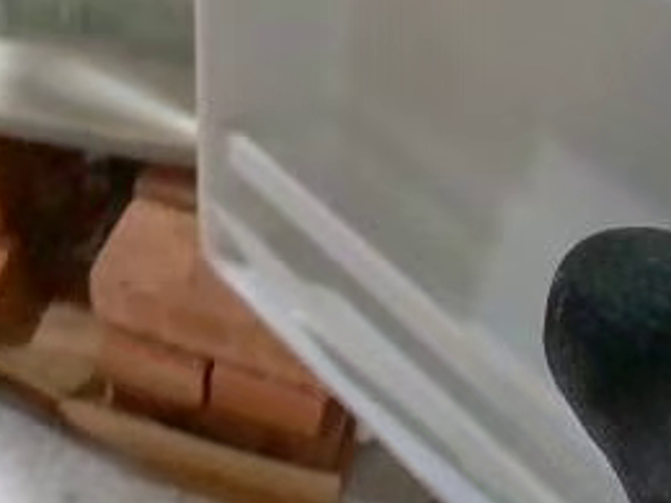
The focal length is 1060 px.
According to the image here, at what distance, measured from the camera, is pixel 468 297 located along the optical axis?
0.542 meters

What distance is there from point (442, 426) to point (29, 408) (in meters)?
0.472

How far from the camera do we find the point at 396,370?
1.911 feet

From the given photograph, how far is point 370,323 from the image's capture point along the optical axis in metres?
0.585

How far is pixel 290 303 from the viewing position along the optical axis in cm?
62.6

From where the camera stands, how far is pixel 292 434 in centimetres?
84.1

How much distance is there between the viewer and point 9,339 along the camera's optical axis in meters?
0.947

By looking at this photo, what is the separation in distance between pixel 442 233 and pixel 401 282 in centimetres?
3.4

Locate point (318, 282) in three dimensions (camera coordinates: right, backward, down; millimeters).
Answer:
(-11, -600, 17)

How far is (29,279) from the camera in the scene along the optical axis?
0.974 meters

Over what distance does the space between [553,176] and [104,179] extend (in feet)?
2.243

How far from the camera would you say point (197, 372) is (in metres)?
0.820

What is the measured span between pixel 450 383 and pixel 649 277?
1.566 ft

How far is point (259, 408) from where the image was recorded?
0.828m

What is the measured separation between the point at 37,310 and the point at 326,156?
1.683 ft

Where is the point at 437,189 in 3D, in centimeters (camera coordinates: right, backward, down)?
(4.7, -51.5, -3.0)

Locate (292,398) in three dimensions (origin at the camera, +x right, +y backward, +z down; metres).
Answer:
(-0.034, -0.810, 0.112)
